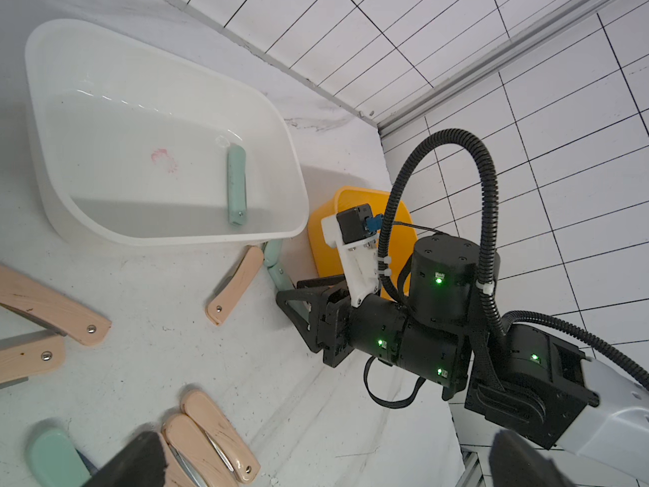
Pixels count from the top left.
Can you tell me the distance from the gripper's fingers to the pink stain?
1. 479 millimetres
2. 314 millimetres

2. 314 millimetres

